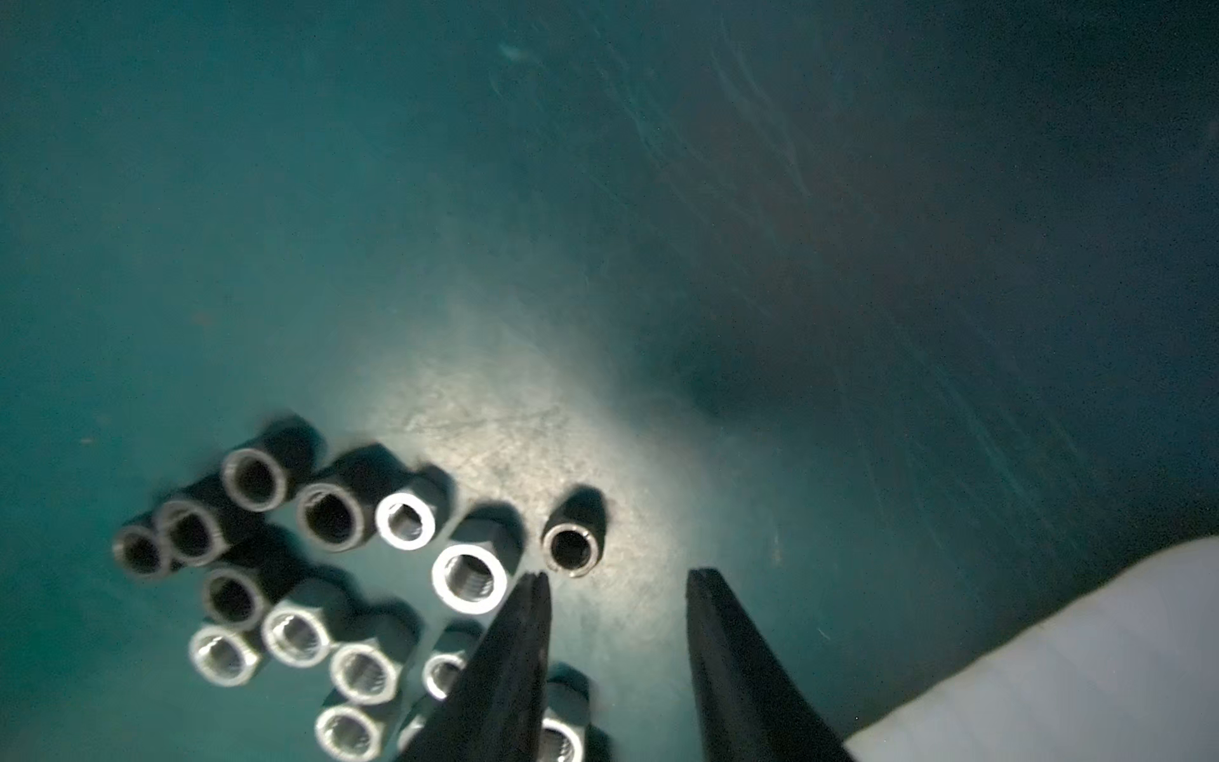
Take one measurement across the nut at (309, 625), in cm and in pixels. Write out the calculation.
True size ≈ 2.3 cm
Edge pixels: (280, 602), (336, 646)
Apparent size = √((336 − 280)² + (646 − 602)²) = 71 px
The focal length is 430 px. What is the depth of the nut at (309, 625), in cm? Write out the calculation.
Depth = focal length × true size ÷ apparent size = 430 × 2.3 ÷ 71 = 13.9 cm
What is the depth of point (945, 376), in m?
0.120
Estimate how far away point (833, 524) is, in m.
0.131
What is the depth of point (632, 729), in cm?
15.1
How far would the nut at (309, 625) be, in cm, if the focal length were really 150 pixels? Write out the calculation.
Depth = focal length × true size ÷ apparent size = 150 × 2.3 ÷ 71 = 4.9 cm
